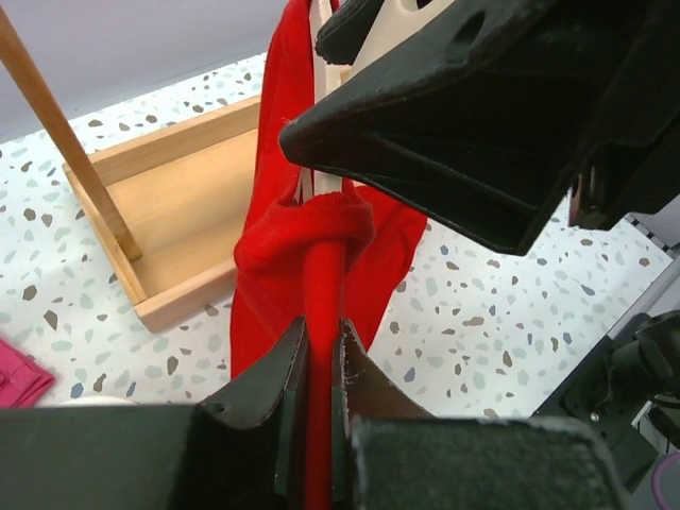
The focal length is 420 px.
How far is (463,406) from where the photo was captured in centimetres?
48.0

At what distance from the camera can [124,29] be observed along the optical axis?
0.593 m

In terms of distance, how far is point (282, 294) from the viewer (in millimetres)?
158

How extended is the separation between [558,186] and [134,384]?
0.467 m

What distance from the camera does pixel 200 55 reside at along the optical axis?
0.700m

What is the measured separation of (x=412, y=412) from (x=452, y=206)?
0.070 m

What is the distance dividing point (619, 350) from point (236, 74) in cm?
70.0

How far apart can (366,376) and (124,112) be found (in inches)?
26.63

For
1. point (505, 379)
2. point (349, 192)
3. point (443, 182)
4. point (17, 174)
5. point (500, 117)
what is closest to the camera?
point (500, 117)

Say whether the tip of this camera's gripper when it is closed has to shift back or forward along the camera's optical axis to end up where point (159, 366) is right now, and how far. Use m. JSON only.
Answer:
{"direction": "forward", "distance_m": 0.306}

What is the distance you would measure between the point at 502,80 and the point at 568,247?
611mm

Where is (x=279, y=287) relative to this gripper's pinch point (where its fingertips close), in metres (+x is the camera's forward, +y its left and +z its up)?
(0.008, 0.017, 0.013)

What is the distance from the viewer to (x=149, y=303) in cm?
43.2

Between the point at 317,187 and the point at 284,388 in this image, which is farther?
the point at 317,187

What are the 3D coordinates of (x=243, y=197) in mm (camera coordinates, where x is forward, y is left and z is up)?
(571, 142, 85)

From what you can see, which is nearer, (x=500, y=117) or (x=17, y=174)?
(x=500, y=117)

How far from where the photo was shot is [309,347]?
125 mm

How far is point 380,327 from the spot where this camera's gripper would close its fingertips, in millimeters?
373

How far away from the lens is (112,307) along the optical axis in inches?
18.78

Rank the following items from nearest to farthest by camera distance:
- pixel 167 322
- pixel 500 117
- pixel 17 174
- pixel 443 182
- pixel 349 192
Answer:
1. pixel 500 117
2. pixel 443 182
3. pixel 349 192
4. pixel 167 322
5. pixel 17 174

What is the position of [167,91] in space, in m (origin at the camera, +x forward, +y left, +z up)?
(0.655, 0.286, 0.266)

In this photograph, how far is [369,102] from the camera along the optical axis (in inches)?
4.14

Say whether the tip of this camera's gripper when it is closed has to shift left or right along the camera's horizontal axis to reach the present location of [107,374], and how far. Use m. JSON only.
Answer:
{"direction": "left", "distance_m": 0.249}

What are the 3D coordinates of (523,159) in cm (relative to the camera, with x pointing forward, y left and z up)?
(10.5, -4.5, 2.5)

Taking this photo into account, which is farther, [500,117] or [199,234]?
[199,234]

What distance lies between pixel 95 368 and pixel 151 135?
0.298m

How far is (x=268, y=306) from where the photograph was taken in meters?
0.166
